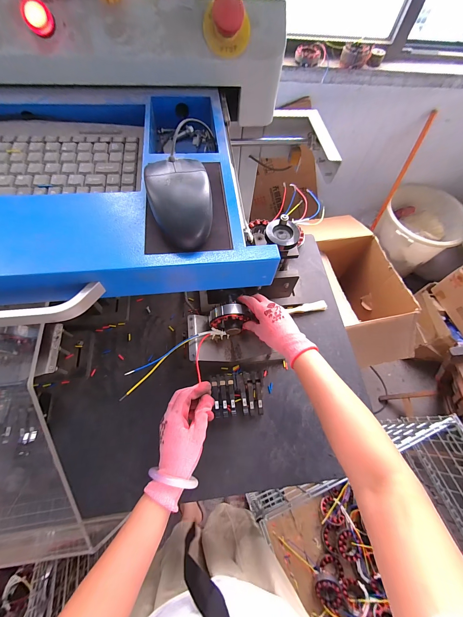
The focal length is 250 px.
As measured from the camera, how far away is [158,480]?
1.079ft

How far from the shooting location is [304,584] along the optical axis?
2.830 feet

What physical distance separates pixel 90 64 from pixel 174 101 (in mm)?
106

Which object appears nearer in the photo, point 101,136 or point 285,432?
point 101,136

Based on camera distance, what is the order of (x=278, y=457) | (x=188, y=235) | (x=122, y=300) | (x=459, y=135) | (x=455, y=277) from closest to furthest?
(x=188, y=235) < (x=278, y=457) < (x=122, y=300) < (x=455, y=277) < (x=459, y=135)

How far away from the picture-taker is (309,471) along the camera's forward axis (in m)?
0.471

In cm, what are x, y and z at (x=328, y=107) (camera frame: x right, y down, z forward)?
(39.2, -81.0, 100.3)

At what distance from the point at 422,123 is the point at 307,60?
1.828ft

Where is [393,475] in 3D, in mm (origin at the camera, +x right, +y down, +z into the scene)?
(178, 183, 274)

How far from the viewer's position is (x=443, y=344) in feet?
3.753

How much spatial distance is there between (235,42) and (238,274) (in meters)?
0.316

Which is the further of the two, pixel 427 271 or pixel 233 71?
pixel 427 271

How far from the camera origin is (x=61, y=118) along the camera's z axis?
1.066ft

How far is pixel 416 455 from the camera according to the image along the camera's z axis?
86.5cm

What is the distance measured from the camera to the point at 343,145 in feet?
3.794

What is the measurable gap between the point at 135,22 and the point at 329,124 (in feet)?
3.369

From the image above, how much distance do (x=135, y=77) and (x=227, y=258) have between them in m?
0.300

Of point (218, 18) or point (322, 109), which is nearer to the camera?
point (218, 18)

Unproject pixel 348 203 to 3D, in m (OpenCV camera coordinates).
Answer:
(0.640, -0.572, 1.358)

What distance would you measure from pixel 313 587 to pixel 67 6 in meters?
1.501

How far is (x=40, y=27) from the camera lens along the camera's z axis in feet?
0.949

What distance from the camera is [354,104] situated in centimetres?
100.1

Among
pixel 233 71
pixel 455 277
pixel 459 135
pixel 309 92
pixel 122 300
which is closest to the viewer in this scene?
pixel 233 71
